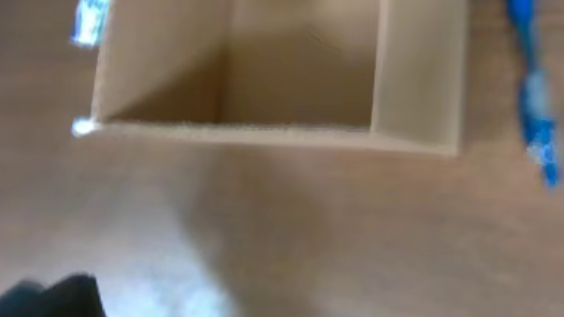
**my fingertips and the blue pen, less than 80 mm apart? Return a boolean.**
false

